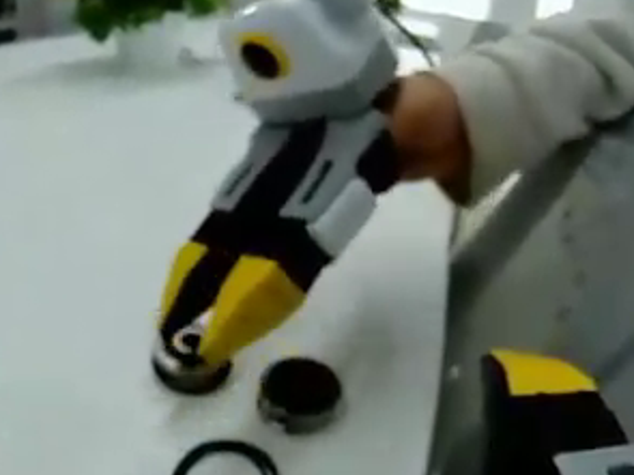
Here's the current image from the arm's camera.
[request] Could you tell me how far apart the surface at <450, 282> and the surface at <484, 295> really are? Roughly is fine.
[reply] 5 cm
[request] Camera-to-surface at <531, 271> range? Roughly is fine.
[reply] 31 cm
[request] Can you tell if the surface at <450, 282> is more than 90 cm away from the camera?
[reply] Nope
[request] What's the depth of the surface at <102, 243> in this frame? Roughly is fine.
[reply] 32 cm
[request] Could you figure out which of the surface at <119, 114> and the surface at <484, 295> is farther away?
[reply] The surface at <119, 114>
